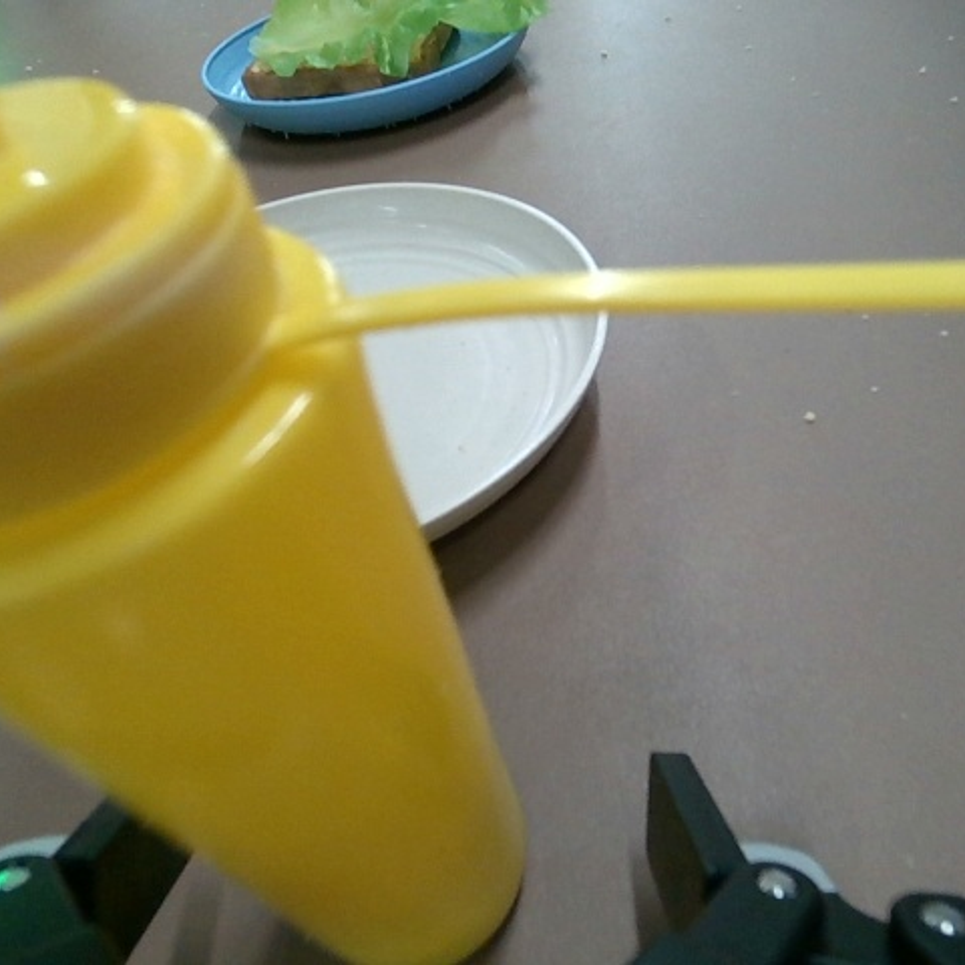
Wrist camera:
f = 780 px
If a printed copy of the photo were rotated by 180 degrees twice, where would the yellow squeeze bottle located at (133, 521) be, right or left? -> left
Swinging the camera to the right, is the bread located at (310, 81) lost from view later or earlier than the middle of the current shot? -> earlier
